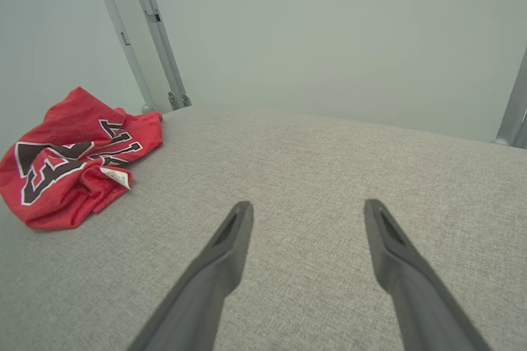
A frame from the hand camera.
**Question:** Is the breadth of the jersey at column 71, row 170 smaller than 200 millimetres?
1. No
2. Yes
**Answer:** 2

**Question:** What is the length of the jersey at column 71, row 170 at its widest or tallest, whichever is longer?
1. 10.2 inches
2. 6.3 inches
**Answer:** 2

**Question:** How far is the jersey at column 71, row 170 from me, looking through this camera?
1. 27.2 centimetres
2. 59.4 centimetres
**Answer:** 1

